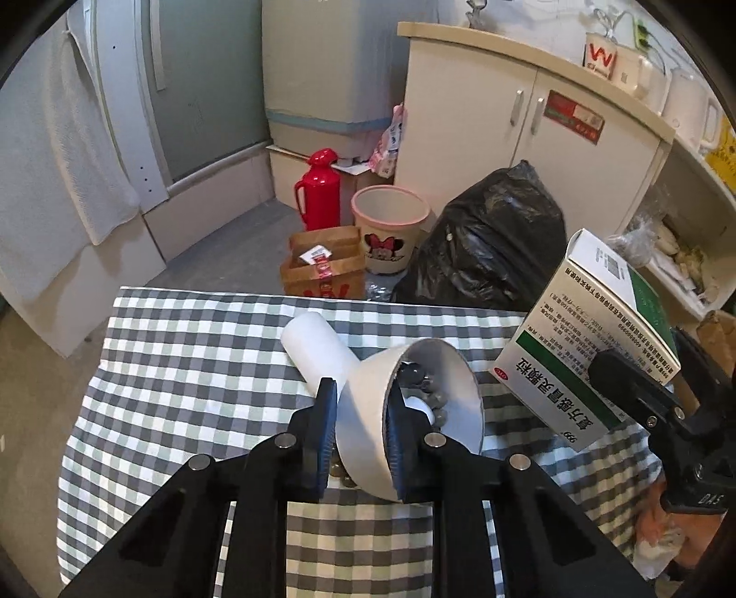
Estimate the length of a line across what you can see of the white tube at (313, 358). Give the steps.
Real size ≈ 3.0 cm
Opposite edges: (299, 370), (339, 337)
Size in pixels = √((339 − 299)² + (370 − 337)²) = 52 px
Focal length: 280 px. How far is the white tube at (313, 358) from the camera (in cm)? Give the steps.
Depth = focal length × real size / size in pixels = 280 × 3.0 / 52 = 16.2 cm
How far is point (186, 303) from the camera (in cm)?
19.2
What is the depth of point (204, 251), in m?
0.997
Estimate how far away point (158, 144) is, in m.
0.648
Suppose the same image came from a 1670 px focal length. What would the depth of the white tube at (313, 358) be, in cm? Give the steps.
Depth = focal length × real size / size in pixels = 1670 × 3.0 / 52 = 96.3 cm
